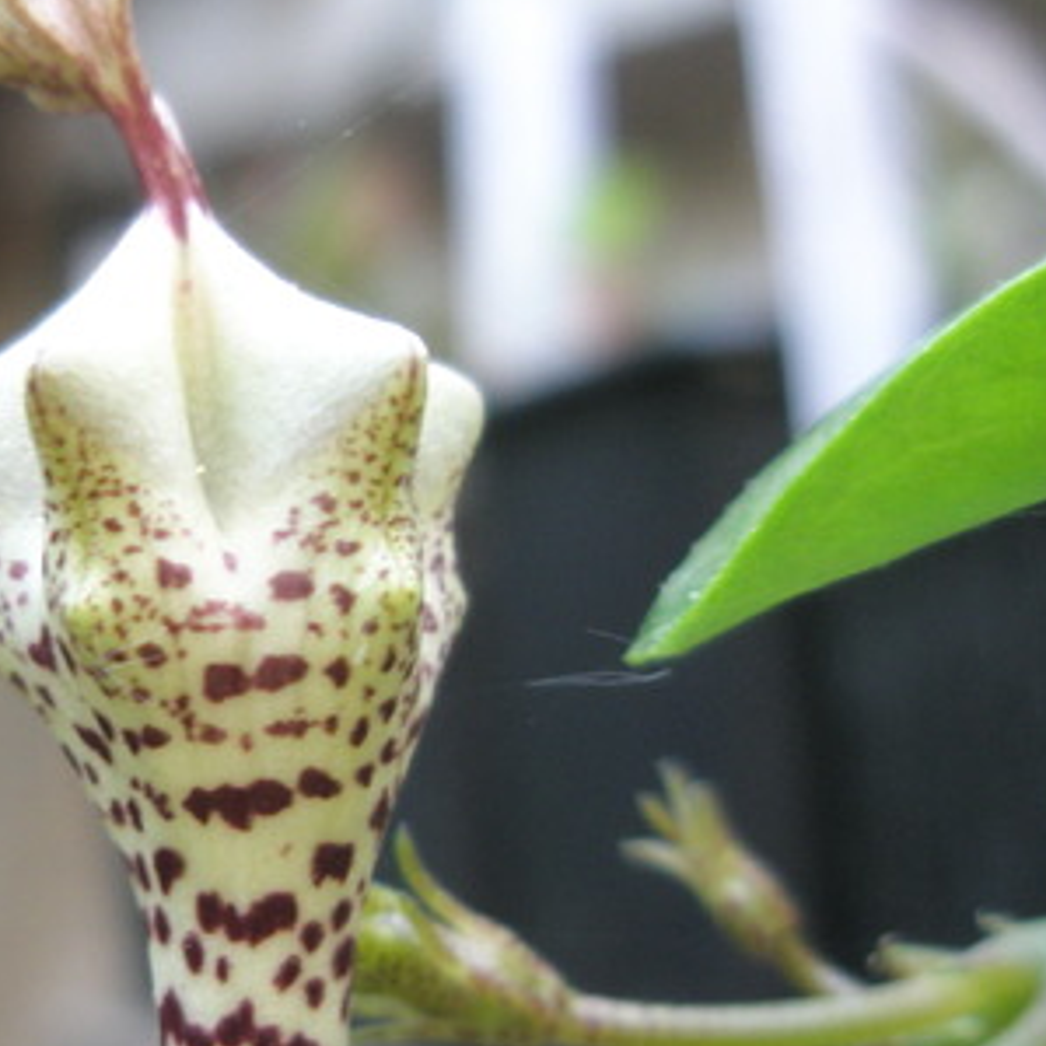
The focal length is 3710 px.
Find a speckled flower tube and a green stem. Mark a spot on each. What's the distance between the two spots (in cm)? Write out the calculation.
Speckled flower tube: pixel (229, 659), depth ≈ 11.2 cm
Green stem: pixel (781, 1016), depth ≈ 12.1 cm
Difference in the image plane ≈ 2.1 cm
Depth difference = 12.1 - 11.2 = 0.9 cm
Distance = √(difference in the image plane² + depth difference²) = √(2.1² + 0.9²) = 2.3 cm
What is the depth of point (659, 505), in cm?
26.9
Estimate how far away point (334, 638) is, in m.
0.112
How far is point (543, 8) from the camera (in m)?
0.380
